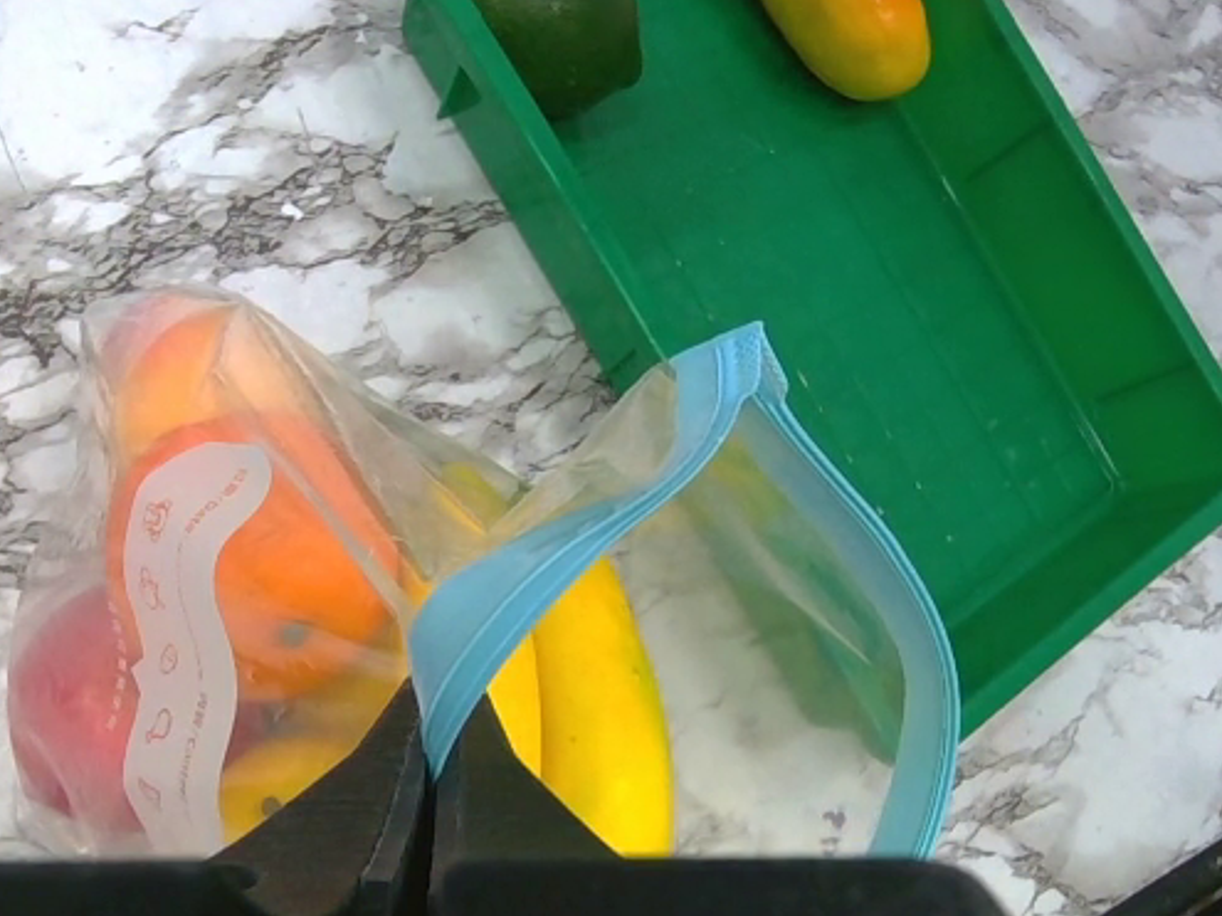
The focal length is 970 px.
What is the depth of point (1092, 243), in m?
0.426
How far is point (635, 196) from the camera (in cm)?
41.7
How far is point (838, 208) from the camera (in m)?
0.448
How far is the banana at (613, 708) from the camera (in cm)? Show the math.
Actual size ≈ 3.2 cm
Endpoints: (542, 713), (660, 705)
Size in pixels = √((660 - 542)² + (713 - 705)²) = 118 px
Distance from the camera = focal length · actual size / size in pixels = 970 · 3.2 / 118 = 26.3 cm
